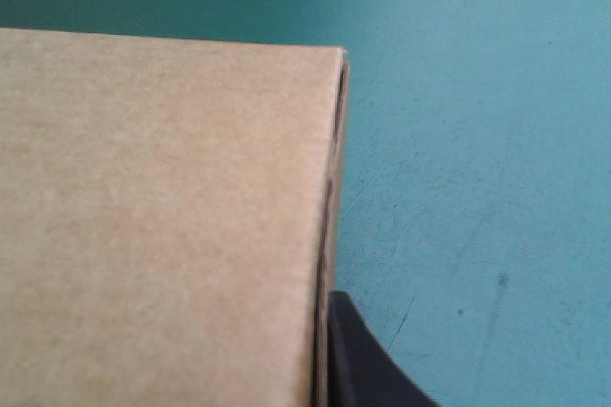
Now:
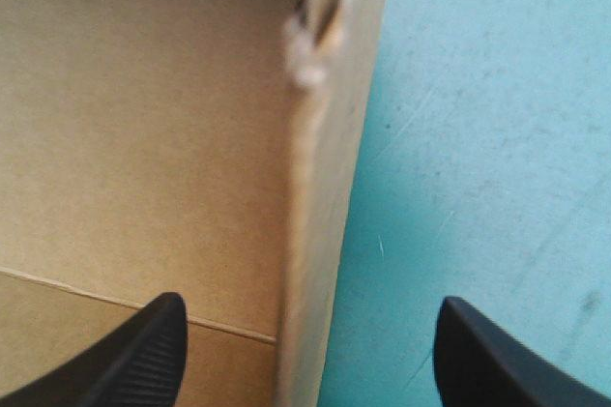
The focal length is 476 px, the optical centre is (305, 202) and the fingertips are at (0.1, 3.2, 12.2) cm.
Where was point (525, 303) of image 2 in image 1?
[462, 282]
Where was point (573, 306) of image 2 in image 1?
[493, 283]
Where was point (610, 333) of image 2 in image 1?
[520, 298]
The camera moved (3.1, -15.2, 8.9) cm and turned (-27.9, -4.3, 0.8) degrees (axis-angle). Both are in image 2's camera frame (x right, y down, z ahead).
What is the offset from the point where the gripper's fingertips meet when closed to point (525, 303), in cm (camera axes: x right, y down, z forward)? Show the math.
Match in image 1: (462, 282)
Lens distortion: small
With the camera's turn undone = (462, 282) rotated by (27.9, 4.3, -0.8) degrees = (510, 40)
Parallax in y = 40 − 303 = -263 px
Pixels from centre = 40 − 202 = -162 px
Depth = (focal length × move down − pixels from centre × move ahead) ÷ parallax = (476 × (-15.2) − (-162) × 8.9) ÷ (-263) = (-7235.2 − (-1441.8)) ÷ (-263) = -5793.4 ÷ (-263) = 22.0 cm
Right of the camera = (x − centre x) × depth ÷ focal length = (525 − 305) × 22.0 ÷ 476 = 10.2 cm
Down from the camera = (y − centre y) × depth ÷ focal length = (303 − 202) × 22.0 ÷ 476 = 4.7 cm
From the fingertips = (right, down, depth) − fingertips = (10.2, 4.7, 22.0) − (0.1, 3.2, 12.2) = (10.1, 1.5, 9.8) cm
Between the fingers? no
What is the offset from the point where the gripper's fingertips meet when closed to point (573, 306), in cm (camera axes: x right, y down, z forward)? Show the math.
Match in image 1: (493, 283)
Lens distortion: small
With the camera's turn undone = (493, 283) rotated by (27.9, 4.3, -0.8) degrees = (544, 40)
Parallax in y = 40 − 306 = -266 px
Pixels from centre = 40 − 202 = -162 px
Depth = (focal length × move down − pixels from centre × move ahead) ÷ parallax = (476 × (-15.2) − (-162) × 8.9) ÷ (-266) = (-7235.2 − (-1441.8)) ÷ (-266) = -5793.4 ÷ (-266) = 21.8 cm
Right of the camera ≈ 12.1 cm
Down from the camera ≈ 4.7 cm
From the fingertips = (right, down, depth) − fingertips = (12.1, 4.7, 21.8) − (0.1, 3.2, 12.2) = (12.0, 1.5, 9.6) cm
Between the fingers? no
